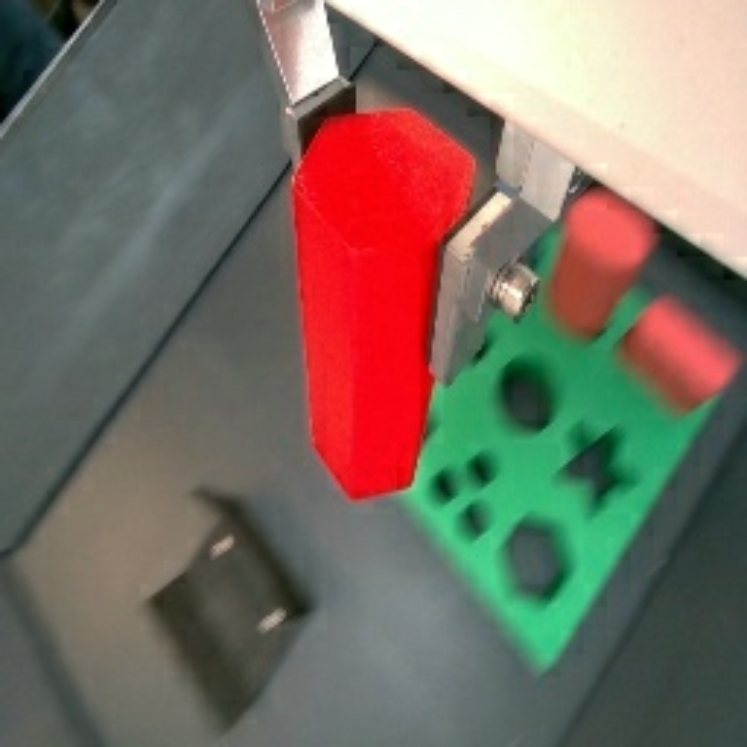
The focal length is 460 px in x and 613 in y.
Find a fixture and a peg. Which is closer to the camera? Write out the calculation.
Fixture: at (229, 599), depth ≈ 44.3 cm
Peg: at (374, 307), depth ≈ 13.1 cm
Comparison: 13.1 < 44.3
Answer: peg
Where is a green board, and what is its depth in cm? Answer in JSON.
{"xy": [555, 497], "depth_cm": 36.5}
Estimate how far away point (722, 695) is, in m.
0.31
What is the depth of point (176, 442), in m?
0.50
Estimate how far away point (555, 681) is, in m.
0.38
